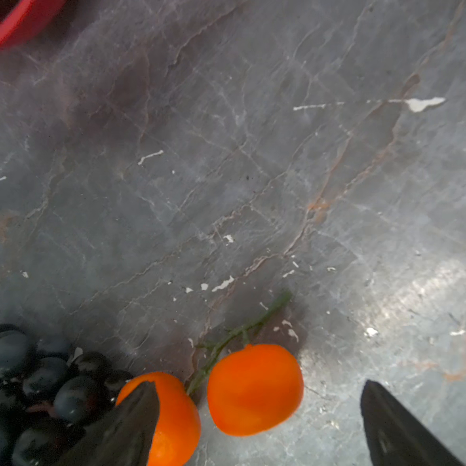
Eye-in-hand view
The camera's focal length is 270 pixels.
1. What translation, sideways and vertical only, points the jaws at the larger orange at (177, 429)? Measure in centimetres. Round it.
Left: 4 centimetres; down: 3 centimetres.
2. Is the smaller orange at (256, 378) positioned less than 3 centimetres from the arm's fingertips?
Yes.
